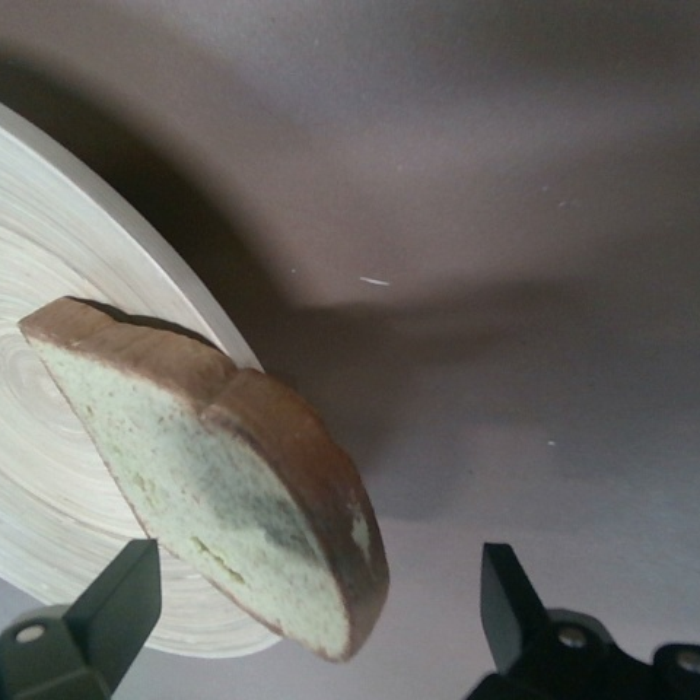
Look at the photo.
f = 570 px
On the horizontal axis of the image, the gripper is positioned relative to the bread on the right.
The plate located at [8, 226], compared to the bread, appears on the left side in the image.
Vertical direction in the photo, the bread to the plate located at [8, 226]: up.
